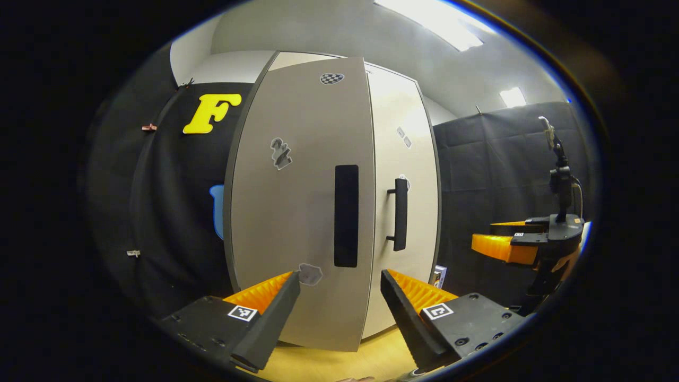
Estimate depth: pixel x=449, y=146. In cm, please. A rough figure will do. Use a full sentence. The distance from the camera to pixel x=449, y=146 is 108 cm.
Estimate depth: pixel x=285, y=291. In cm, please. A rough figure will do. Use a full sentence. The image puts pixel x=285, y=291 at a depth of 11 cm.
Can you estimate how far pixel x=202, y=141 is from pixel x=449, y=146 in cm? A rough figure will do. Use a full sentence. A string stretched from pixel x=449, y=146 to pixel x=202, y=141 would measure 166 cm.
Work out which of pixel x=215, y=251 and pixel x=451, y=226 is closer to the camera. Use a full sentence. Of pixel x=215, y=251 and pixel x=451, y=226, nearest the camera position is pixel x=215, y=251.
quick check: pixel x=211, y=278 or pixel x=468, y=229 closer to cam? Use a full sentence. Between pixel x=211, y=278 and pixel x=468, y=229, the one that comes first in depth is pixel x=211, y=278.
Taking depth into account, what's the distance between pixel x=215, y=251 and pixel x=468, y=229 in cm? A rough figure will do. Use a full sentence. The 3D distance between pixel x=215, y=251 and pixel x=468, y=229 comes to 154 cm.
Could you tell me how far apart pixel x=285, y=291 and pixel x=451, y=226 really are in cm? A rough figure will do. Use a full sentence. In the real scene, pixel x=285, y=291 and pixel x=451, y=226 are separated by 127 cm, point to point.
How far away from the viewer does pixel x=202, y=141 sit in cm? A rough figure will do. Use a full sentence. Pixel x=202, y=141 lies at roughly 65 cm from the camera.
